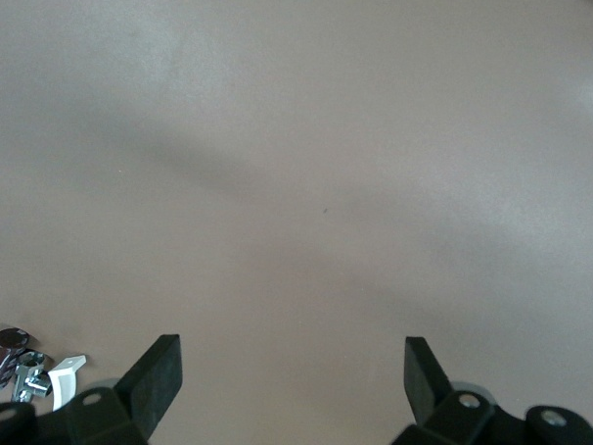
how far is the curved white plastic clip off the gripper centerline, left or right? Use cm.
left by 25.5
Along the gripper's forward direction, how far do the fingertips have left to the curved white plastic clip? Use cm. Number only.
21.7
